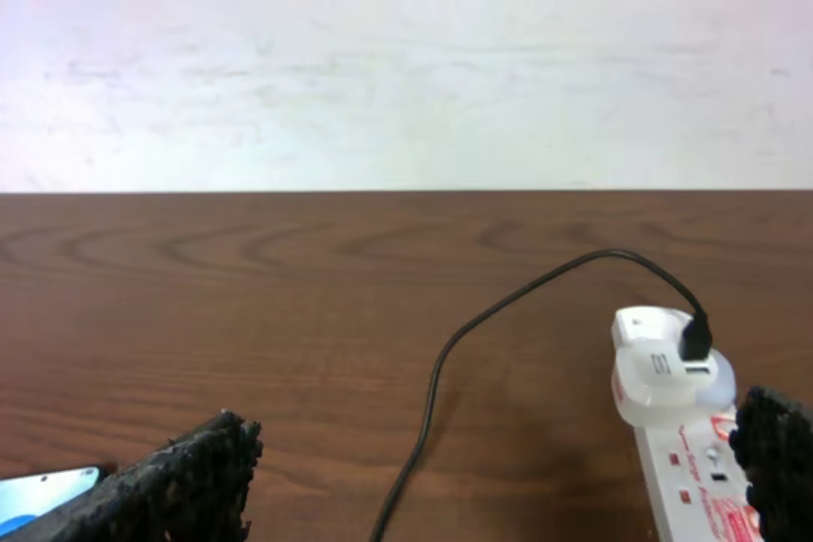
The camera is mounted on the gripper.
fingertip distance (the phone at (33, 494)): 14.3 inches
